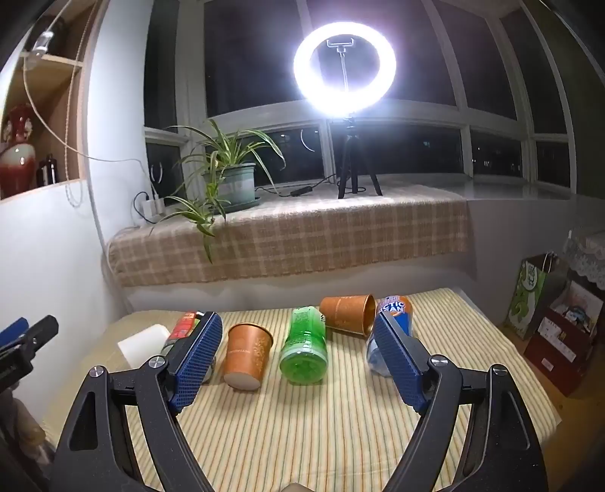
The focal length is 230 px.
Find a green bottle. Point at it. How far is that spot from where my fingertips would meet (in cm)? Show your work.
Where the fingertips would meet: pixel (299, 316), depth: about 12.9 cm
Green bottle: pixel (303, 359), depth: about 27.1 cm
Forward = object depth - fingertip depth = 27.1 - 12.9 = 14.2 cm
Right of the fingertips: about 0.7 cm
Down from the fingertips: about 9.9 cm
Straight-line distance = sqrt(forward^2 + right^2 + down^2) = sqrt(14.2^2 + 0.7^2 + 9.9^2) = 17.3 cm
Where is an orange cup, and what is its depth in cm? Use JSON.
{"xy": [248, 344], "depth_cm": 29.8}
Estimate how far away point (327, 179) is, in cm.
113.9
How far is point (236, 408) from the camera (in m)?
0.25
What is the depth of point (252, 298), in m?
0.52
